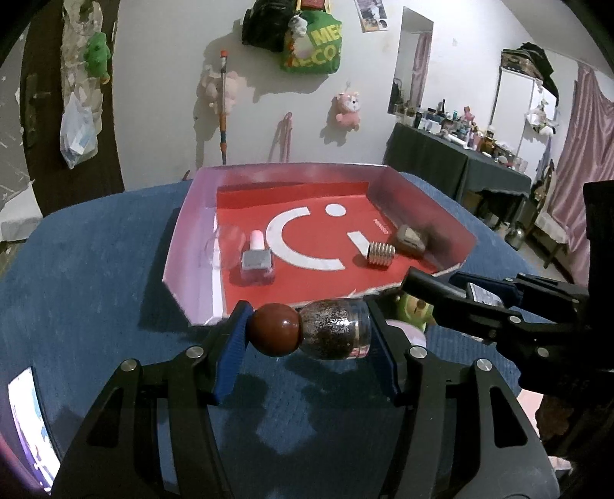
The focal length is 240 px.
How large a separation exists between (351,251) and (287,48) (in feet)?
3.77

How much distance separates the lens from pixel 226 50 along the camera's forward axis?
889 millimetres

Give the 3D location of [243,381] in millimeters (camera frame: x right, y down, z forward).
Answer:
(-47, 105, 157)

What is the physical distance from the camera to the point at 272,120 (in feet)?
4.06

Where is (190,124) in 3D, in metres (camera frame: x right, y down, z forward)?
(-0.647, -0.685, 1.106)

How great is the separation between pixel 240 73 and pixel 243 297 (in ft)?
4.22

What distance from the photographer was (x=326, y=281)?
250 millimetres

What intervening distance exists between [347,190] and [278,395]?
331mm

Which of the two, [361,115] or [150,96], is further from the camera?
[361,115]

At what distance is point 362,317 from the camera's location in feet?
0.33

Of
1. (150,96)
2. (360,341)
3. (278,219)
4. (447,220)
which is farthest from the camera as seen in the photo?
(150,96)

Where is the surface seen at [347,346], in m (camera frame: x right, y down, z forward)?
(0.019, 0.044, 0.097)

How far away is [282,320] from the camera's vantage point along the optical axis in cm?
9.9

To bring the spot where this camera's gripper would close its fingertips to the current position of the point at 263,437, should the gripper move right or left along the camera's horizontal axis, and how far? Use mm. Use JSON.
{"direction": "left", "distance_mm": 29}

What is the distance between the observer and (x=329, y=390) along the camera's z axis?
15.9 centimetres

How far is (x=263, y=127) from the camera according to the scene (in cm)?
125.1

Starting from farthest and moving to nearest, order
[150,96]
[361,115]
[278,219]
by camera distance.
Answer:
[361,115] → [150,96] → [278,219]

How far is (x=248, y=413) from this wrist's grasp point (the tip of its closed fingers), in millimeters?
96

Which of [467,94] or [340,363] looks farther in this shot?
[467,94]

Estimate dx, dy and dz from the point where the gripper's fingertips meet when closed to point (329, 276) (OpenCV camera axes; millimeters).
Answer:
(28, -1, 127)

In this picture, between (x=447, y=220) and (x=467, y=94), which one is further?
(x=467, y=94)

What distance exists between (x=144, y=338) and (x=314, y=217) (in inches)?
10.72

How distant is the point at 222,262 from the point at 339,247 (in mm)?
145

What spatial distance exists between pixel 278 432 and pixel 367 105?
1.65 metres

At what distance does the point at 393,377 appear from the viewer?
6.8 cm

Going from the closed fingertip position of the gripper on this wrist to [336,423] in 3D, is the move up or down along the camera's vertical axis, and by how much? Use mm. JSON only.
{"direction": "down", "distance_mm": 96}

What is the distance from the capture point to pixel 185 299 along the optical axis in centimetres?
17.4
